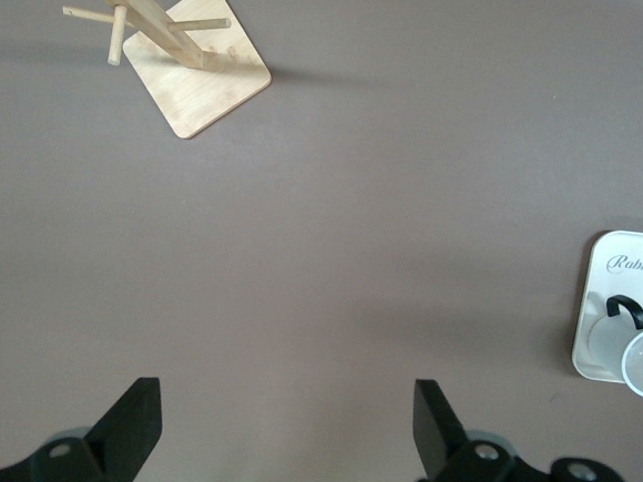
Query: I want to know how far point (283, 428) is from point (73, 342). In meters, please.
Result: 0.36
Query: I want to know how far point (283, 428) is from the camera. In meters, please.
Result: 0.67
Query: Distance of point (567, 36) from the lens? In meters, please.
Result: 0.58
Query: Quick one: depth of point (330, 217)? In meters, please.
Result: 0.63
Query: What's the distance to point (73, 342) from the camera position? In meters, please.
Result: 0.67
